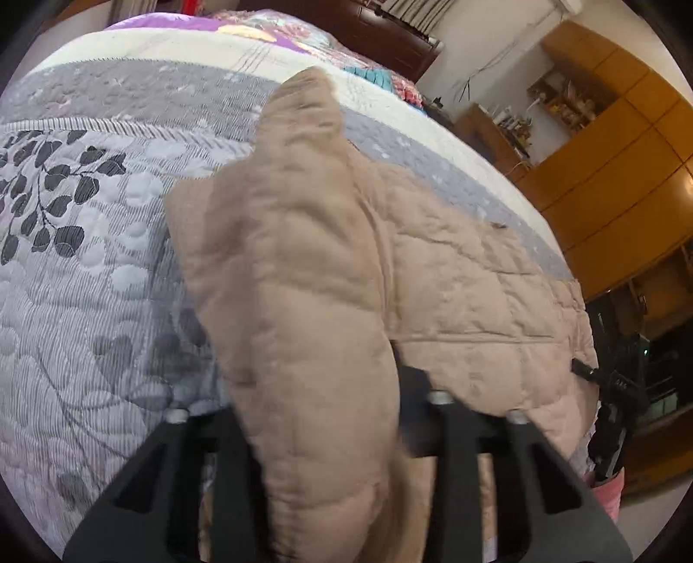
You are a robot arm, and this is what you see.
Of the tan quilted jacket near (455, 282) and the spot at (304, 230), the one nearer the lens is the spot at (304, 230).
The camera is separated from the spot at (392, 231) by 17.0 cm.
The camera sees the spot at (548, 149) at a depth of 193.4 cm.
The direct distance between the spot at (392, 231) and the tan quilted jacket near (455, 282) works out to 5.7 cm.
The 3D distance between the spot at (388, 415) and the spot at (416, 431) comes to 1.3 cm.
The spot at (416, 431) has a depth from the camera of 7.3 cm.
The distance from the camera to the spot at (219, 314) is 7.8 cm.
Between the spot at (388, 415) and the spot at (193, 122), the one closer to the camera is the spot at (388, 415).
